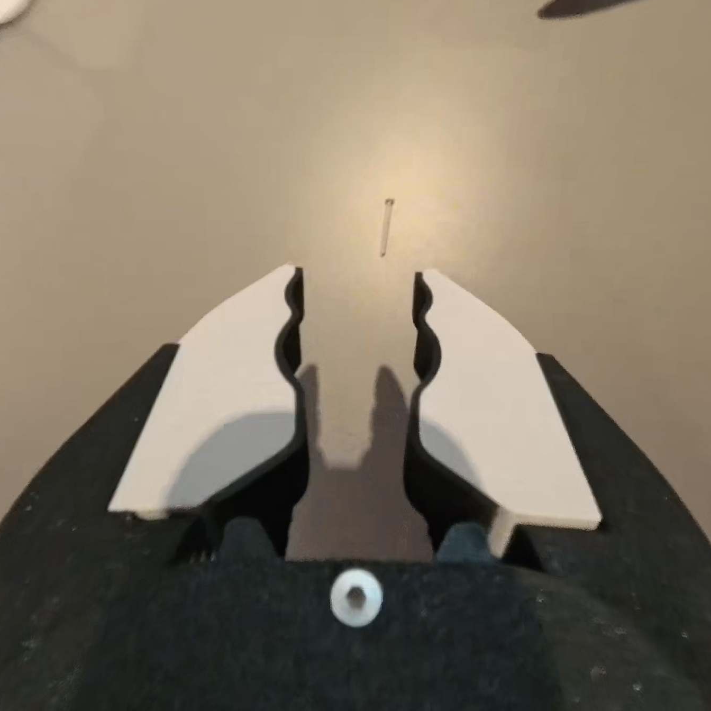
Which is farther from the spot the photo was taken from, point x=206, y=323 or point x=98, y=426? point x=206, y=323
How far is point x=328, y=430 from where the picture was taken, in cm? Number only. 27
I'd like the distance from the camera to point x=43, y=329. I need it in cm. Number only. 28
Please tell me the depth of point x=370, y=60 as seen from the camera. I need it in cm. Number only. 26
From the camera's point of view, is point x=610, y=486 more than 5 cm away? Yes.
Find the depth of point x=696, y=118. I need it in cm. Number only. 25
